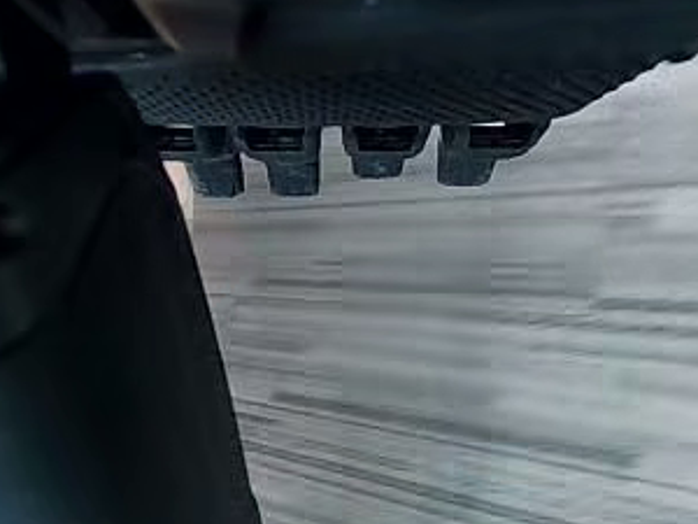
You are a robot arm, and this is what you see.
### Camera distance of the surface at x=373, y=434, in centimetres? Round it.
75

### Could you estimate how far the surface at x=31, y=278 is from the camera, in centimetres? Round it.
5

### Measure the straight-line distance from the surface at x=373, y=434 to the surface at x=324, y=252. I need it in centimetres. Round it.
23

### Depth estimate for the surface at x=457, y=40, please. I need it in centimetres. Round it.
7

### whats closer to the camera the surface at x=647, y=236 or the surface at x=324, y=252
surface at x=647, y=236

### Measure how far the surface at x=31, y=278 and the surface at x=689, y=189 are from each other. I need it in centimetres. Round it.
62

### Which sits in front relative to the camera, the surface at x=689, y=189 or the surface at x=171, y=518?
surface at x=171, y=518

